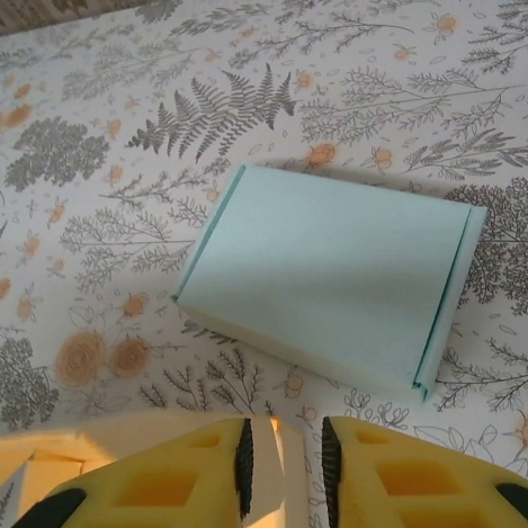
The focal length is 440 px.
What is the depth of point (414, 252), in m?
0.23
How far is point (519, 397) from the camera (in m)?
0.22
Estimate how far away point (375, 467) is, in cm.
6.9
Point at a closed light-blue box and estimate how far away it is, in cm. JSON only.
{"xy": [330, 277], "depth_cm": 23.5}
